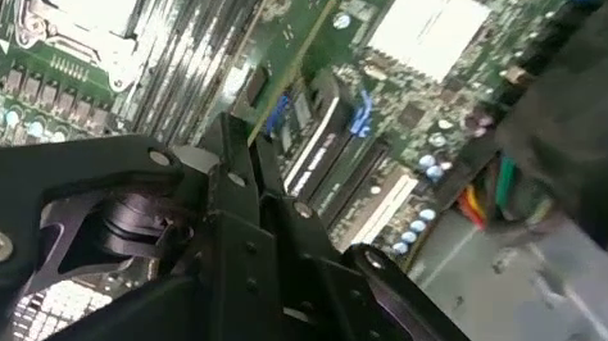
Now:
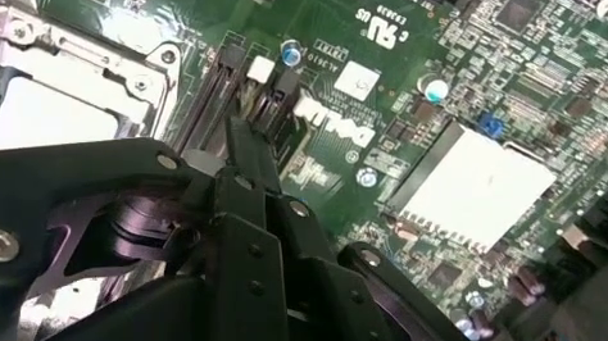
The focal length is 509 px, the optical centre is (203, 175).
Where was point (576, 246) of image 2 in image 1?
[515, 80]
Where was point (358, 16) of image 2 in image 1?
out of view
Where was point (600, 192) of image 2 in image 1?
[534, 35]
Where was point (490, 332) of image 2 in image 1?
[450, 164]
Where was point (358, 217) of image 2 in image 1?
[337, 59]
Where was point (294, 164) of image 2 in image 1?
[284, 9]
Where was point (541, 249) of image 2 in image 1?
[490, 90]
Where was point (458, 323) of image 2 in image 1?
[423, 159]
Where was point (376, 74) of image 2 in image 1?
out of view
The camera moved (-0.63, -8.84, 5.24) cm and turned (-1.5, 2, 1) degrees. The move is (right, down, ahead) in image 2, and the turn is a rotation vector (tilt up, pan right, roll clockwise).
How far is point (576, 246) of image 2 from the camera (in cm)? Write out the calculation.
Match in image 1: (515, 80)
Lens distortion: small
Corrected for the turn = (515, 80) rotated by (1.5, -2, -1) degrees = (491, 63)
Shift in y = 63 − 246 = -183 px
Pixels from centre = 63 − 175 = -112 px
Depth = (focal length × move down − pixels from centre × move ahead) ÷ shift = (509 × (-8.84) − (-112) × 5.24) ÷ (-183) = (-4499.56 − (-586.88)) ÷ (-183) = -3912.68 ÷ (-183) = 21.4 cm
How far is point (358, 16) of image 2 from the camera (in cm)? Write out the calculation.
Match in image 1: out of view, so can't triangulate
Depth by eye ≈ 17.7 cm
